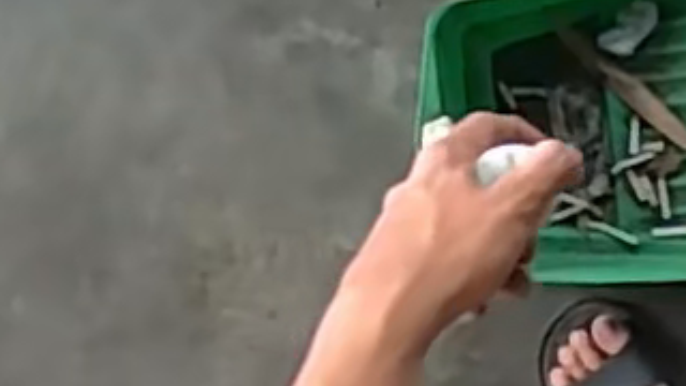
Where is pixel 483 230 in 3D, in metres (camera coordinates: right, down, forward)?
(0.053, 0.014, 0.513)

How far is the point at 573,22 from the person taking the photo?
1190mm

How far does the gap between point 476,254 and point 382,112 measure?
787mm

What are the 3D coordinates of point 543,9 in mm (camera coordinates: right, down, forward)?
(177, -162, 1191)

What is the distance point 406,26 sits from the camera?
4.132ft

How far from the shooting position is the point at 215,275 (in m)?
1.31

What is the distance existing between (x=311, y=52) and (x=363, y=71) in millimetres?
51

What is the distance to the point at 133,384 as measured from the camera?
1.32 metres

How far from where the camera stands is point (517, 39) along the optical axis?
3.960ft

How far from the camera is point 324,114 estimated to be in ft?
4.22

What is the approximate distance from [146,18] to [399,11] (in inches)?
9.37

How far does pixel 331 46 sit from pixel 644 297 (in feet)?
1.21

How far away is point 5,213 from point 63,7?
20.7cm

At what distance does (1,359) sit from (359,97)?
428 millimetres

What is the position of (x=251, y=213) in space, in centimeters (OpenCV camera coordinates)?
(-8.5, 1.8, 130.2)

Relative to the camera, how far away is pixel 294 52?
1.28m

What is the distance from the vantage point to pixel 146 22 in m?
1.29

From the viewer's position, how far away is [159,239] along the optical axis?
131.0 centimetres
